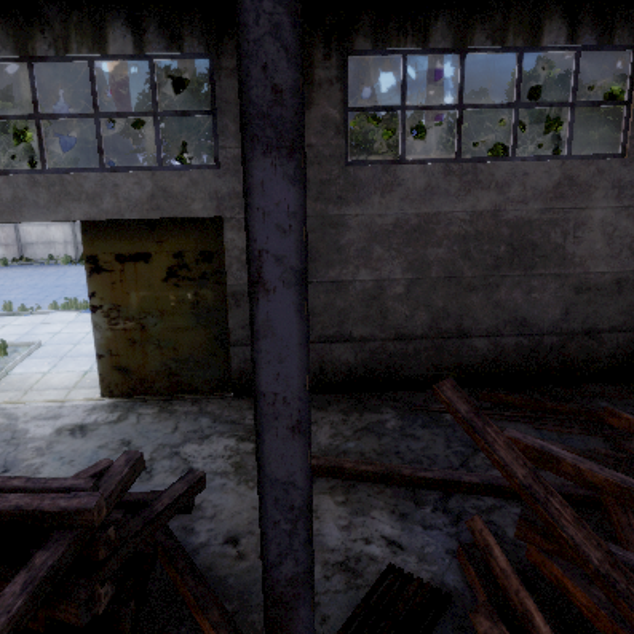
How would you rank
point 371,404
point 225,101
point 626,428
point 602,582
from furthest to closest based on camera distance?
1. point 371,404
2. point 225,101
3. point 626,428
4. point 602,582

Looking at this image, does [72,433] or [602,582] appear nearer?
[602,582]

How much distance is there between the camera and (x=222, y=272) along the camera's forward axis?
10419 mm

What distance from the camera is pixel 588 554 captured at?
15.7 ft

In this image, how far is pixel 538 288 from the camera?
10836mm

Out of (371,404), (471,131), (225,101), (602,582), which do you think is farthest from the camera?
(471,131)

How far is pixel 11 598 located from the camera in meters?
4.14

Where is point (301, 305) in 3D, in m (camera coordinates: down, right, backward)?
(-0.06, -0.07, -2.16)

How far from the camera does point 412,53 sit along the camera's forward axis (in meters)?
9.26

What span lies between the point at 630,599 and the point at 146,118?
96.7 ft

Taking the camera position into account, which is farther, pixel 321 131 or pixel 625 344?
pixel 625 344

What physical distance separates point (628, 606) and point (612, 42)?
31.1ft

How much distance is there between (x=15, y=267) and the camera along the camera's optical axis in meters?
24.8

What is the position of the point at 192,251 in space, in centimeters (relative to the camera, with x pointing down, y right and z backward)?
(-137, -255, -1023)

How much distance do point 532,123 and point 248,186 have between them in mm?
32177

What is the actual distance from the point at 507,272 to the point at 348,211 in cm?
354

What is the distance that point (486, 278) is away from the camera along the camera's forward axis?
1068cm

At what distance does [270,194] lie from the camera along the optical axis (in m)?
2.00

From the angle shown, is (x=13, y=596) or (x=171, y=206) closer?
(x=13, y=596)

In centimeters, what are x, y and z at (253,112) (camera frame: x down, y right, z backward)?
(-79, -25, -190)

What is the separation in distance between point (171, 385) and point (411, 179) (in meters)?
6.62

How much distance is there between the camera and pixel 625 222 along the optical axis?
10.5m

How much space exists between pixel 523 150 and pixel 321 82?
24278 millimetres
